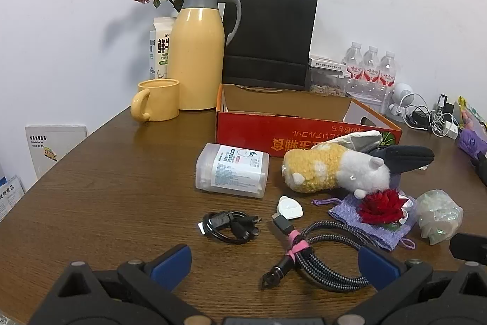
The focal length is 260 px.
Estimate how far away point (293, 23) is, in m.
0.614
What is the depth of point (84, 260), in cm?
19.0
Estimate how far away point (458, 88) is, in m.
0.809
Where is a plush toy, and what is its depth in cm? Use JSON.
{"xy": [333, 166], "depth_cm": 31.6}
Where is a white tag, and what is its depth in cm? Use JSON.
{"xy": [289, 208], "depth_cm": 28.7}
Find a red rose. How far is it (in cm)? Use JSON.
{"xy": [380, 206], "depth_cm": 27.6}
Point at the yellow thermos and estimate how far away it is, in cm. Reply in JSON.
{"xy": [196, 48], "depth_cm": 50.8}
